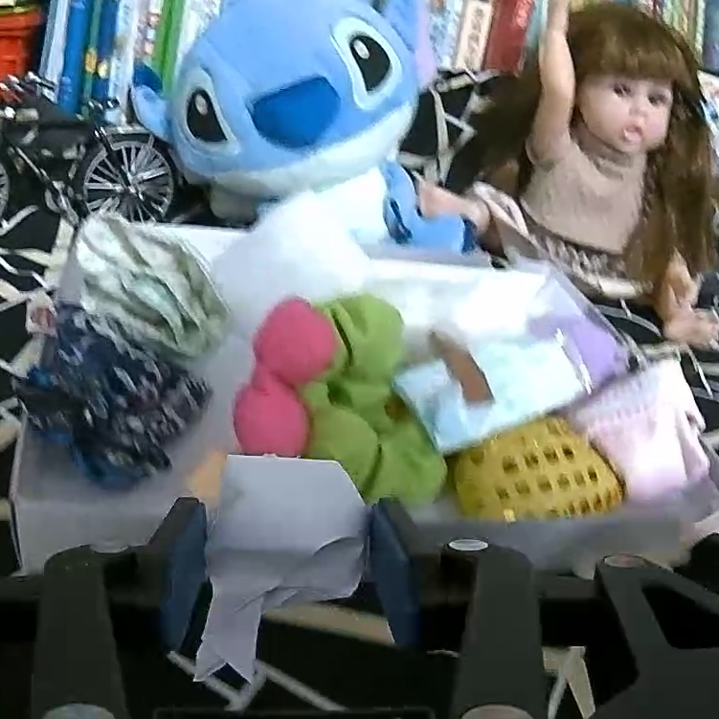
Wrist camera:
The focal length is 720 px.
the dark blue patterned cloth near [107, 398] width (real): 60 mm
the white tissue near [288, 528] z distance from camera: 146 mm
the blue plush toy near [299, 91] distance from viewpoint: 365 mm
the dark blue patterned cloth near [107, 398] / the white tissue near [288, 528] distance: 132 mm
